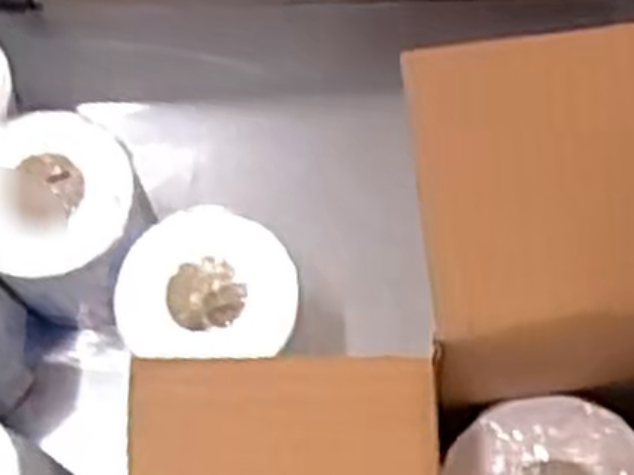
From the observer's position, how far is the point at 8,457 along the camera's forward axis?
61.6 centimetres

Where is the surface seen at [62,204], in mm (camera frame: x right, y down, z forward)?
(-140, -18, 660)

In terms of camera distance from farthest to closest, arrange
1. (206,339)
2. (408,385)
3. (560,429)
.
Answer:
(206,339), (560,429), (408,385)

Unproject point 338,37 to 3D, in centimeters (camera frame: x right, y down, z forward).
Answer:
(1.5, -14.1, 82.8)

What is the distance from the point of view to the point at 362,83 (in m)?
0.830

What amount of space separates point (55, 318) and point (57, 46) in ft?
0.680

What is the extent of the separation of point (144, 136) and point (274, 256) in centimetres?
16.1

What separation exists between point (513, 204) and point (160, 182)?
0.404 metres

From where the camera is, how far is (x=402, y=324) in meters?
0.745

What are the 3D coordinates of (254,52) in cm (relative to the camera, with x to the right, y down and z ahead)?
(-4.4, -12.9, 82.1)

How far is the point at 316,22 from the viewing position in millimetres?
828

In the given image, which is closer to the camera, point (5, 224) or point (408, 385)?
point (408, 385)

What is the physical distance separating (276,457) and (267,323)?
0.249m

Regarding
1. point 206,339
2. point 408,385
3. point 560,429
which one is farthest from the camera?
point 206,339

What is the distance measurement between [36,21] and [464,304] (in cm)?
52.3

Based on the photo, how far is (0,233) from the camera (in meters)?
0.659

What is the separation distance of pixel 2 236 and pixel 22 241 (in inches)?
0.47

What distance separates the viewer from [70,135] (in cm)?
68.0

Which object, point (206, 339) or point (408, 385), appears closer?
point (408, 385)

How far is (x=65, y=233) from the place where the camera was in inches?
25.92

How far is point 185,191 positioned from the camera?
0.767m

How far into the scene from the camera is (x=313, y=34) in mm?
826
